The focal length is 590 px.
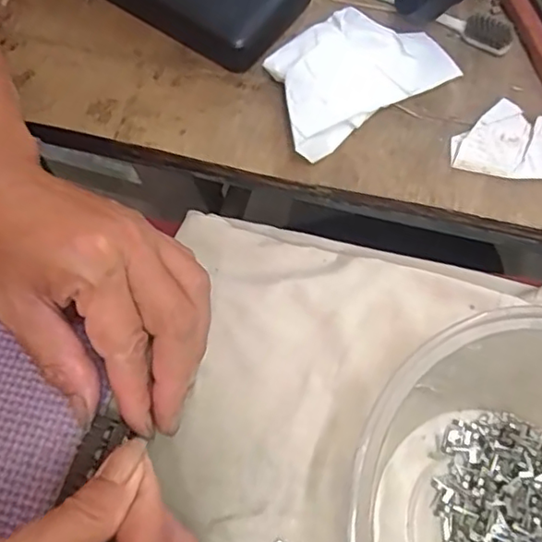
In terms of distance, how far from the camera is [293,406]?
275 millimetres

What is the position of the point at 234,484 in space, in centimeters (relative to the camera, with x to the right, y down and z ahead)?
(-1.4, 8.7, 26.6)

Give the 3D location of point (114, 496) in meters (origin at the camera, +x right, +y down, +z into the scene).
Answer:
(-0.054, 0.077, 0.225)

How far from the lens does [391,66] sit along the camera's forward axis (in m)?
0.30

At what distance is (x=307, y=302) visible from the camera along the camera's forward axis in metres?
0.29

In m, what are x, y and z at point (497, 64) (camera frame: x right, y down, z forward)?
(0.127, -0.116, 0.313)

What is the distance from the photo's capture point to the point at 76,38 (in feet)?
1.07

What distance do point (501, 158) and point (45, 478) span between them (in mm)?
252

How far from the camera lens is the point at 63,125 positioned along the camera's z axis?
0.30 metres

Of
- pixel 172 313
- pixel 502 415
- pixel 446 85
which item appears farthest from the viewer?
pixel 446 85

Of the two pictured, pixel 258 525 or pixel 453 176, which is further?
pixel 453 176

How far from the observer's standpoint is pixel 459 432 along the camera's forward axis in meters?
0.28

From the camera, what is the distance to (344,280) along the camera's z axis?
29.0 cm

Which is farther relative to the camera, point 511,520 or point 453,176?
point 453,176

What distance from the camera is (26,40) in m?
0.33

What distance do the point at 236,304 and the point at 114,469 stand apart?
0.09 m

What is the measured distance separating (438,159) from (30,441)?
22.9cm

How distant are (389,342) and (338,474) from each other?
60 millimetres

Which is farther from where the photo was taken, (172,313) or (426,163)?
(426,163)

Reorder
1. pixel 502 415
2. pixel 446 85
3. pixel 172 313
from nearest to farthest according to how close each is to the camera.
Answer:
pixel 172 313
pixel 502 415
pixel 446 85

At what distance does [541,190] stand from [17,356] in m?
0.26

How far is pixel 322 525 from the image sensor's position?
0.26 metres

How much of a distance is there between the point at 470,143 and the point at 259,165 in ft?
0.35
